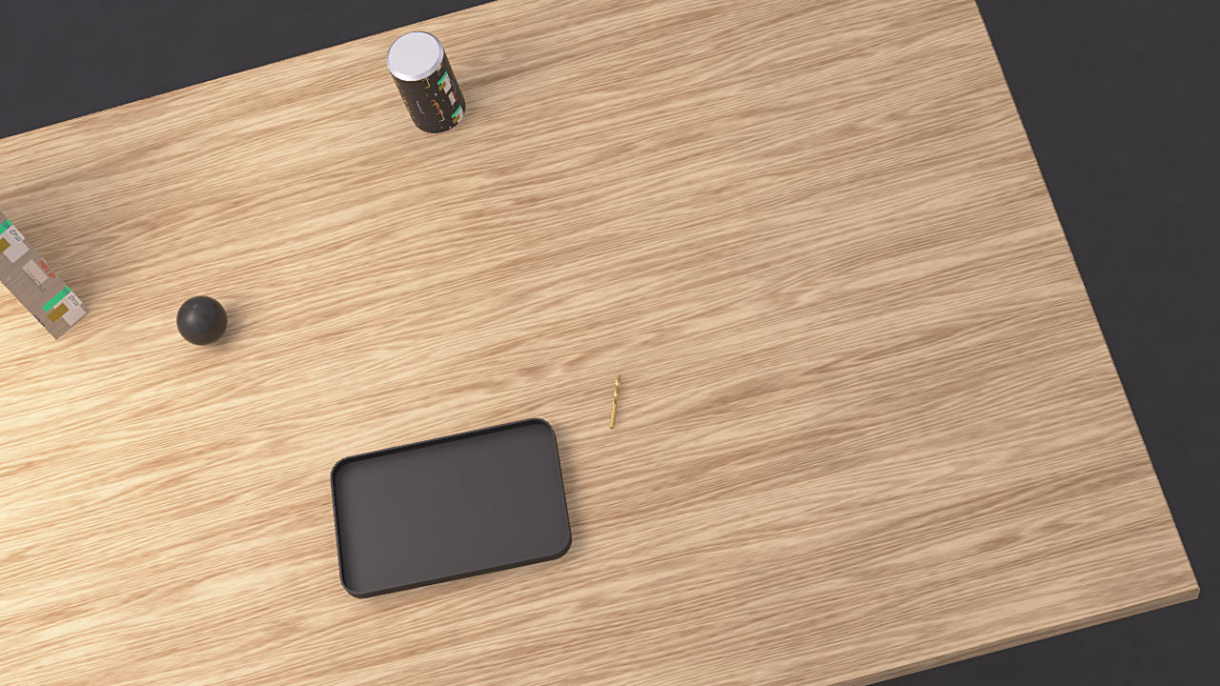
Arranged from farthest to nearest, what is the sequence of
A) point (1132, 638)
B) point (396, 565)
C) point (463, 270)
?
point (1132, 638)
point (463, 270)
point (396, 565)

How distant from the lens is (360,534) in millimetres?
2091

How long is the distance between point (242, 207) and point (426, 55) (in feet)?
0.965

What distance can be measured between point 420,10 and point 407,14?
23 millimetres

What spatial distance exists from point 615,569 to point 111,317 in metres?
0.675

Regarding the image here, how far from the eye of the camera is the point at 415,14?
3193 millimetres

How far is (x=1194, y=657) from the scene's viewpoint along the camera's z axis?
8.386 ft

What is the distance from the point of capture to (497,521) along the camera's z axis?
2074mm

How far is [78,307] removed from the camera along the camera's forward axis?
224.6 cm

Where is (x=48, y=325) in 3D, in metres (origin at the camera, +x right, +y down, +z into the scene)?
(-0.638, -0.020, 2.229)

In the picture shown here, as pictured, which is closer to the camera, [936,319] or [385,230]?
[936,319]

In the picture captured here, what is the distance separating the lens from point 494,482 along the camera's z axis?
2.093 metres

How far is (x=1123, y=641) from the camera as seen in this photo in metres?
2.579

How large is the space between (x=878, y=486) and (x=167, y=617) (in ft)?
2.508

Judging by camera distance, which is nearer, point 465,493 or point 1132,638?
point 465,493

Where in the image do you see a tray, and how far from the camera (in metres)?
(449, 508), 2.089 metres

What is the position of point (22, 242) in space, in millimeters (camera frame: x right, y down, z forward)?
(-631, -108, 2108)

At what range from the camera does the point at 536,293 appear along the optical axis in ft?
7.175
